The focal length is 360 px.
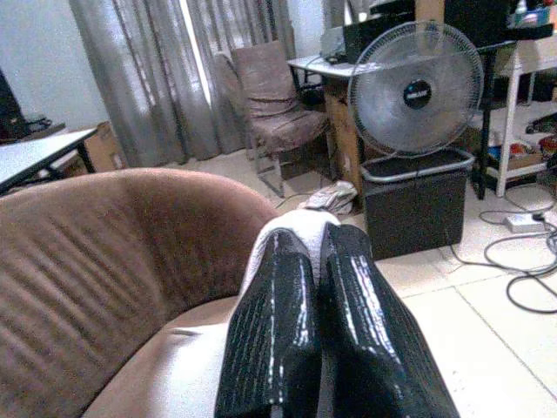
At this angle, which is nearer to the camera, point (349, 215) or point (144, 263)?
point (144, 263)

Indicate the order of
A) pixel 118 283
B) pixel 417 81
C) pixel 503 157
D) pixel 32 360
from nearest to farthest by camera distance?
pixel 32 360 → pixel 118 283 → pixel 417 81 → pixel 503 157

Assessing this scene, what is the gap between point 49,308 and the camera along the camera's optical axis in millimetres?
629

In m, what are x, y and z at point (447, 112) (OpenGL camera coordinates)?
(0.584, 0.335, -1.237)

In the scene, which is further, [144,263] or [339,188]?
[339,188]

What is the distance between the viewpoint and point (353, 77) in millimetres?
1244

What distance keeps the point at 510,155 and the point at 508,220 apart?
0.383 m

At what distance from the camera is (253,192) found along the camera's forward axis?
829 millimetres

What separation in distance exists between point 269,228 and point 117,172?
31.85 inches

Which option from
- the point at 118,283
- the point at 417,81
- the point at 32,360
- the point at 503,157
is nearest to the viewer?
the point at 32,360

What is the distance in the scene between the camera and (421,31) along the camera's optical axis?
118.7 centimetres

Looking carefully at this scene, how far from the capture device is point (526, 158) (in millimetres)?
1598

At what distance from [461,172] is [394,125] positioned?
0.296 meters

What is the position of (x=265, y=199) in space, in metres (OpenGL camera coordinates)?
(-0.035, 0.021, -0.827)

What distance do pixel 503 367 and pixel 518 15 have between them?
1.321 m

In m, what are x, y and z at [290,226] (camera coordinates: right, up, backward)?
(0.002, -0.004, -0.088)

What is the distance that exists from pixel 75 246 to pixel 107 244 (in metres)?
0.058

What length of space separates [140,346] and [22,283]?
25.7 centimetres

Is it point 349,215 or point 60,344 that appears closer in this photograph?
point 60,344

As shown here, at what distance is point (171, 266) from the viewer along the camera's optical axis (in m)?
0.781

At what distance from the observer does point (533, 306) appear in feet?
3.538

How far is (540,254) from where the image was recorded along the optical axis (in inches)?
49.78

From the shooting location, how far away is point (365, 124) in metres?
1.294
